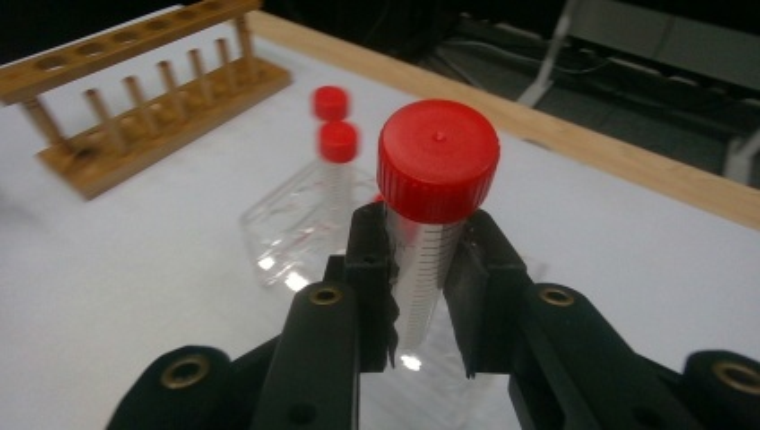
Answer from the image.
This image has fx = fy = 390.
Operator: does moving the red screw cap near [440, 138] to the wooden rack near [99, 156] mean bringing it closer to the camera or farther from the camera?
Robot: Farther.
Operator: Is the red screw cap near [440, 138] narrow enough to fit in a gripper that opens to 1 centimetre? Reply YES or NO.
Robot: NO.
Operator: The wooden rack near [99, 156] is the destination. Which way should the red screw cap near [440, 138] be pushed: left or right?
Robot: Left.
